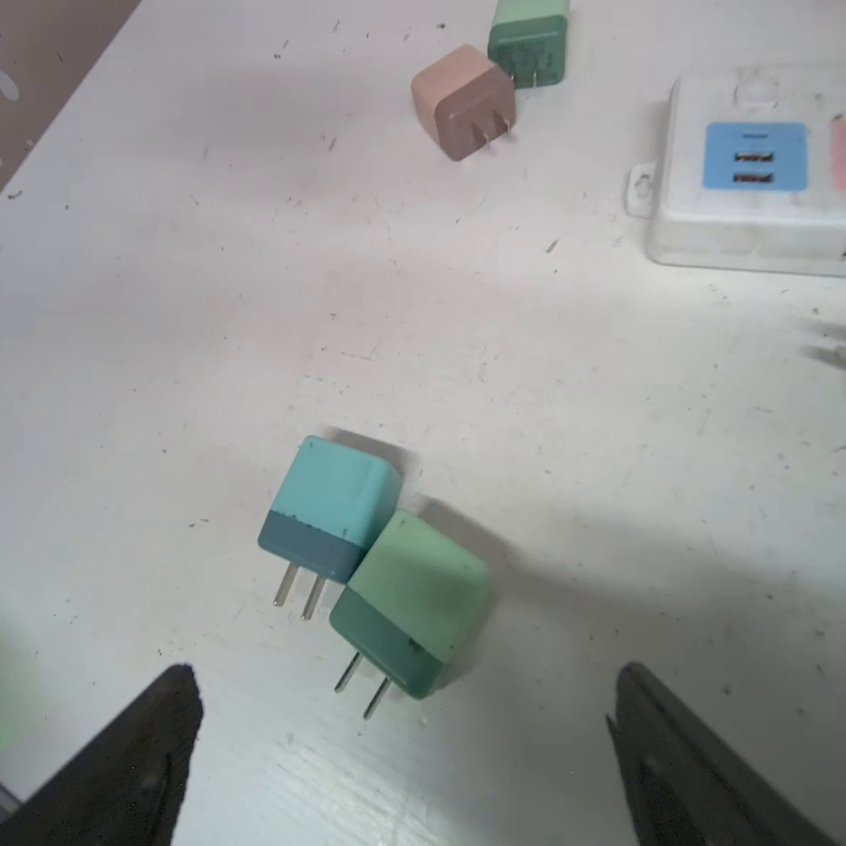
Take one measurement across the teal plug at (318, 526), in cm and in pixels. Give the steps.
Actual span ~ 4.1 cm
Opposite edges: (272, 504), (366, 550)
Apparent span = sqrt((366 - 272)**2 + (550 - 504)**2) = 105 px
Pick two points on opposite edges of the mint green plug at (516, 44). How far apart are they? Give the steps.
Actual span ~ 4.1 cm
Opposite edges: (488, 44), (565, 44)
Apparent span = 565 - 488 = 77 px
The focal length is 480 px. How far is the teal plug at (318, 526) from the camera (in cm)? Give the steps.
Distance from the camera = focal length * actual span / apparent span = 480 * 4.1 / 105 = 18.7 cm
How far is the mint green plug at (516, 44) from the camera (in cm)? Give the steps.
Distance from the camera = focal length * actual span / apparent span = 480 * 4.1 / 77 = 25.6 cm
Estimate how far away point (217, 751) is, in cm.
18.1
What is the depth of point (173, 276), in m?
0.289
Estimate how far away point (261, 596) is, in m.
0.199
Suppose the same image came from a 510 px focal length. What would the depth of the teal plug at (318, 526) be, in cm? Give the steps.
Distance from the camera = focal length * actual span / apparent span = 510 * 4.1 / 105 = 19.9 cm
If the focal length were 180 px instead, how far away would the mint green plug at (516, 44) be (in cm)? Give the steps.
Distance from the camera = focal length * actual span / apparent span = 180 * 4.1 / 77 = 9.6 cm
